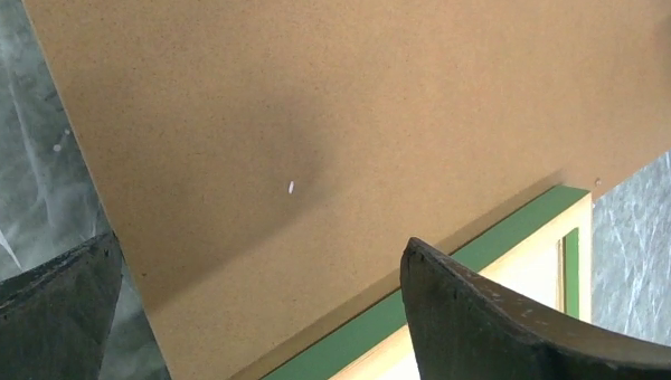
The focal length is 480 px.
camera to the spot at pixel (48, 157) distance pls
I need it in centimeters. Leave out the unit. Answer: 16.5
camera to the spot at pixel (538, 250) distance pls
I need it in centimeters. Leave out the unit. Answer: 26.2
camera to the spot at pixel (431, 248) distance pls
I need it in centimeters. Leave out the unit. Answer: 13.3
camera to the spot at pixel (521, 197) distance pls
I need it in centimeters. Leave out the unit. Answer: 28.1
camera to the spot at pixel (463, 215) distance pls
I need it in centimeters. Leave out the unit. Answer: 25.2
